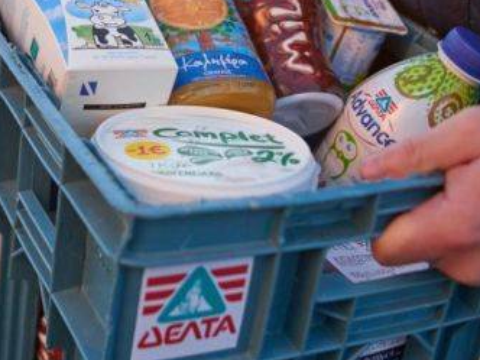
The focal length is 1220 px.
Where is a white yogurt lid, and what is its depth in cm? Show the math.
Pixel: (203, 155)
Edges: (93, 140), (315, 164)
Size in the image = sqrt((315 - 93)**2 + (164 - 140)**2) = 223 px
True size ~ 12.7 cm
Distance from the camera = focal length * true size / size in the image = 1220 * 12.7 / 223 = 69.5 cm
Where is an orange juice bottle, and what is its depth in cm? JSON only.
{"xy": [193, 13], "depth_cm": 81.1}
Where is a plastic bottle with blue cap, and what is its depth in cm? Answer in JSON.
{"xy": [406, 101], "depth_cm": 78.1}
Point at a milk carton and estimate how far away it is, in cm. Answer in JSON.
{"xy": [77, 7], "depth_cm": 76.6}
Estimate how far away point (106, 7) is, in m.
0.775
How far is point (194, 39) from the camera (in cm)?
79.4
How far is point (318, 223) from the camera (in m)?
0.635
